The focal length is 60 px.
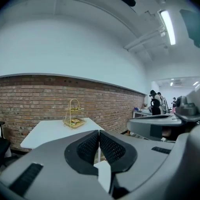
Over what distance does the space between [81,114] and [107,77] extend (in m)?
0.83

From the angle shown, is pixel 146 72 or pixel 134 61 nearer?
pixel 134 61

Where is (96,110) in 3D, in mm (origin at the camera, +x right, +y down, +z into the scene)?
(-65, 212, 1146)

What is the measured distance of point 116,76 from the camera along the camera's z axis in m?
1.24

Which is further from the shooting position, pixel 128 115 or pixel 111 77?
pixel 128 115

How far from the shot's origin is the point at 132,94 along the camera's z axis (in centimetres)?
184.1

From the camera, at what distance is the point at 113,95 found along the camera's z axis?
1.37 metres

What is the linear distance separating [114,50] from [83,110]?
1.60 m

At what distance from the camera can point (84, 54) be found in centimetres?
83.9

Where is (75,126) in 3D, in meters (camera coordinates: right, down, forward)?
(-0.285, 0.305, 0.627)

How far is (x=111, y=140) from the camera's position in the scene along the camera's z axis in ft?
0.23

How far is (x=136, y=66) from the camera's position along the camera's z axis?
6.002ft

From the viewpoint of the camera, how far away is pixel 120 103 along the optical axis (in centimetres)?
151.1

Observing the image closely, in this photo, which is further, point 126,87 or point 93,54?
point 126,87

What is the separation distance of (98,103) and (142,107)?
2390mm

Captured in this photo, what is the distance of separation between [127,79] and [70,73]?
136.6 centimetres

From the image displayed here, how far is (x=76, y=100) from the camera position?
94.5 centimetres
